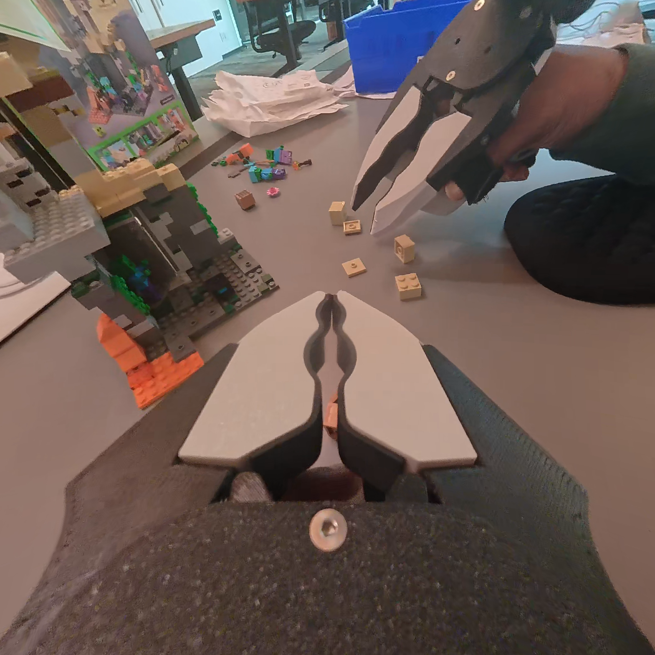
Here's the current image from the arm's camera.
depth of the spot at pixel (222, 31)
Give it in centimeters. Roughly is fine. ~468 cm
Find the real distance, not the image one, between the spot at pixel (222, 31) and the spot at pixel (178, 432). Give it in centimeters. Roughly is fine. ~674 cm
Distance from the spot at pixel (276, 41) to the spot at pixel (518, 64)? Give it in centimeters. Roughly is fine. ~356 cm
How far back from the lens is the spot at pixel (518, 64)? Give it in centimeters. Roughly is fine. ~16 cm
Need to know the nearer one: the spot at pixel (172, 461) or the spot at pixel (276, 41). the spot at pixel (172, 461)
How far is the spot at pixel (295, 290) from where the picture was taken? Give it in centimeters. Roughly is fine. ~26 cm
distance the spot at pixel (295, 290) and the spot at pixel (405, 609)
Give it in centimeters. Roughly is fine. ~23 cm
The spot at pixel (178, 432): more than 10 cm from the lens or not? no
